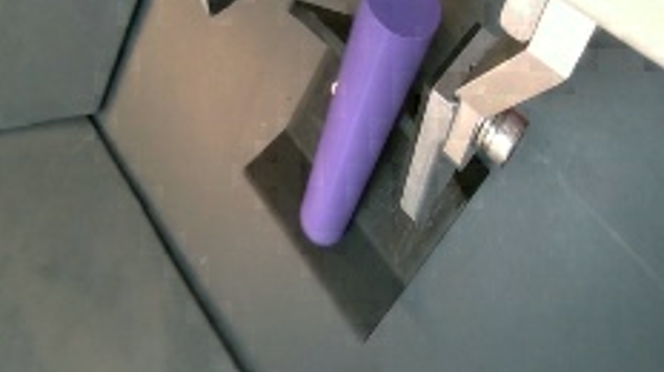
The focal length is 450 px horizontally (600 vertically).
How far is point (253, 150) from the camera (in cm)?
35.6
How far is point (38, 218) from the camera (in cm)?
41.6
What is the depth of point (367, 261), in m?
0.30
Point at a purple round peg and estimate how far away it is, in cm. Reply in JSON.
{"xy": [399, 15], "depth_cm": 17.6}
